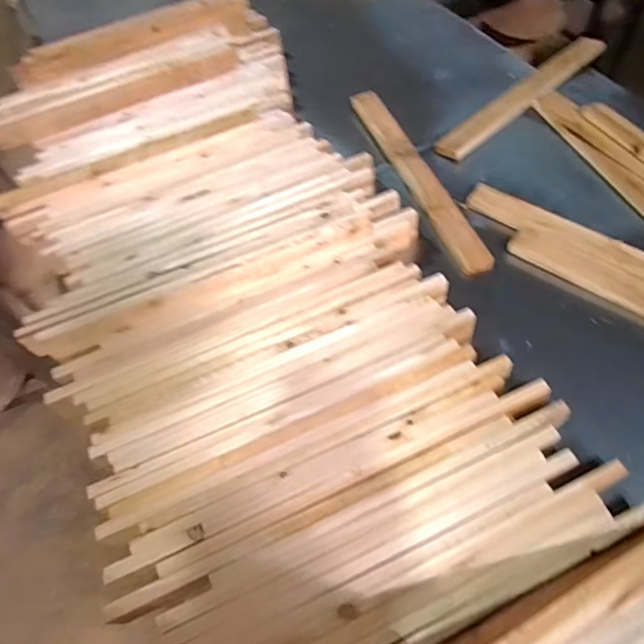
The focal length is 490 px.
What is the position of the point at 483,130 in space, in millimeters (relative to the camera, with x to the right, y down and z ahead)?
(319, -374, 949)

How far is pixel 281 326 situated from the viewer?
715mm

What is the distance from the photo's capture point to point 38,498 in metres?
1.51

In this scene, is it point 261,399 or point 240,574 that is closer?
point 240,574

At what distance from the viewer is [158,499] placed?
59.8 cm

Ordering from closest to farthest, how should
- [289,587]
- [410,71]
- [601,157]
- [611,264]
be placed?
[289,587] → [611,264] → [601,157] → [410,71]

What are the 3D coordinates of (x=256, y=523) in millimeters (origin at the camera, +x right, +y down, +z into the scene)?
(-76, 236, 562)

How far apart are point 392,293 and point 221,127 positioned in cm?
54.0

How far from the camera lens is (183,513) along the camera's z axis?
581 millimetres

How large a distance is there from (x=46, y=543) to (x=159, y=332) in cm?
106.7

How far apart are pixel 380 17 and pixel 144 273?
98.3 cm

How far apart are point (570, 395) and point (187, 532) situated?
1.831 ft

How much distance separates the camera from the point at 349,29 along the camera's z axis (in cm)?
127.9

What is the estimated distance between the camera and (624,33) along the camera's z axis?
2120mm

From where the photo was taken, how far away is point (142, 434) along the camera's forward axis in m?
0.65

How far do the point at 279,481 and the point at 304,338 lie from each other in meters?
0.21

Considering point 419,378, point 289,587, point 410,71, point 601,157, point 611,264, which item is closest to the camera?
point 289,587

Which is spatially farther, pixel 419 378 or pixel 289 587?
pixel 419 378

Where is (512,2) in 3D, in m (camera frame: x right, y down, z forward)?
(0.751, -1.248, 1.915)

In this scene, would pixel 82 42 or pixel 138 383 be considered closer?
pixel 138 383

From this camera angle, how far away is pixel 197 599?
0.53 m

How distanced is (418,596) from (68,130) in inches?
42.57

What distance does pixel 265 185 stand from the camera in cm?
89.5
